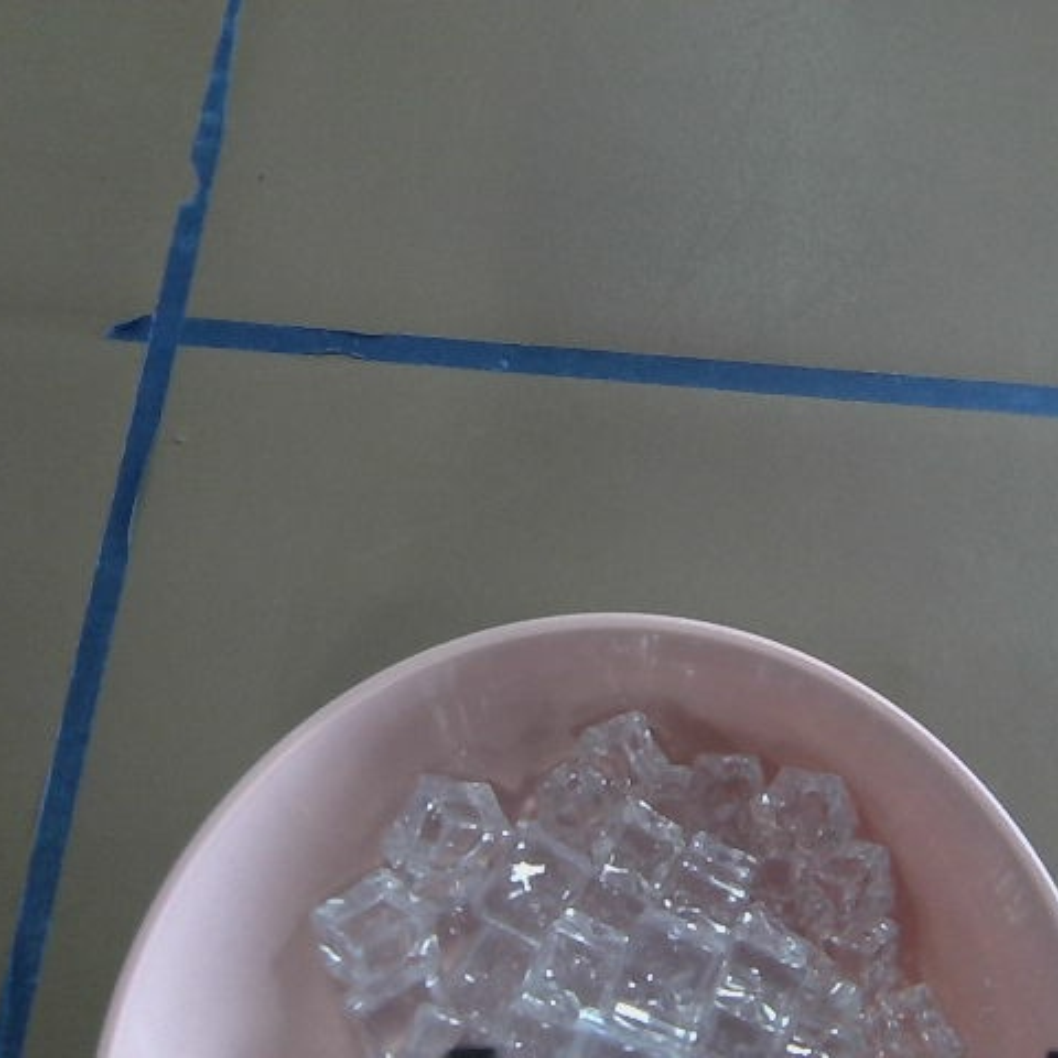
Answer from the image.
> Along the viewing direction, how far away is the ice at pixel (x=446, y=836)?
[A] 12.8 centimeters
[B] 27.0 centimeters
[C] 57.1 centimeters
[D] 120.7 centimeters
[B]
> I'm about to grab the ice at pixel (x=446, y=836). How wide is it?
[A] 2.7 centimeters
[B] 5.3 centimeters
[A]
